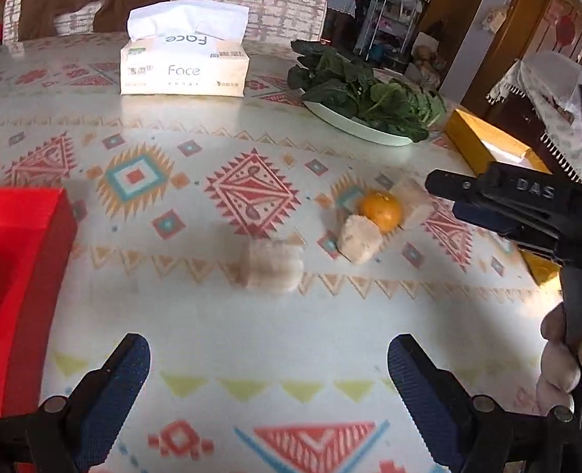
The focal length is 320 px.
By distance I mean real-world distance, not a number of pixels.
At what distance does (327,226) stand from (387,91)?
0.204m

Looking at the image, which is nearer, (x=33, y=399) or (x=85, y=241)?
(x=33, y=399)

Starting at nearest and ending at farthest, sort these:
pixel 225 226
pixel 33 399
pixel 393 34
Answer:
1. pixel 33 399
2. pixel 225 226
3. pixel 393 34

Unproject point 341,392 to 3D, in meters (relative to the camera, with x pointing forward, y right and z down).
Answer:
(0.157, 0.029, 0.085)

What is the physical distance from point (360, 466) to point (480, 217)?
196 mm

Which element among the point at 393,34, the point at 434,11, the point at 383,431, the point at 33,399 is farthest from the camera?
the point at 393,34

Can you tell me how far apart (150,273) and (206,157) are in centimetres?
12.1

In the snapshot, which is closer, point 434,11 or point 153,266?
point 153,266

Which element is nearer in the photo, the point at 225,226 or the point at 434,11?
the point at 225,226

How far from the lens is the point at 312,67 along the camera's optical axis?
37.5cm

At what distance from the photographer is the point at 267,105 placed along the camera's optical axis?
1.126 feet

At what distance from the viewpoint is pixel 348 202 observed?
0.263 metres

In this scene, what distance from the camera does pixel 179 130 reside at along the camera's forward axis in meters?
0.270

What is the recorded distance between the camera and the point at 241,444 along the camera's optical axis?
4.99 inches

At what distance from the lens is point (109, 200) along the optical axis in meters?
0.198

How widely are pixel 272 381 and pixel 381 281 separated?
10.7 centimetres

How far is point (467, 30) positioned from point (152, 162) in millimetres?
3385

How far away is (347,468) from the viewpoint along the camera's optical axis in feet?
0.425

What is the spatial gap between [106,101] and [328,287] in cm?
29.7

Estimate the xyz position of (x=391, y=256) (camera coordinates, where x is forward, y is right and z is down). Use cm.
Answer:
(23.6, 7.7, 1.5)

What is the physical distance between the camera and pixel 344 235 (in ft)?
0.708

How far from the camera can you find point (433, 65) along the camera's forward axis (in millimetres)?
2790

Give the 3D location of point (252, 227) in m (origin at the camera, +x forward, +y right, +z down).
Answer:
(0.217, -0.027, -0.006)
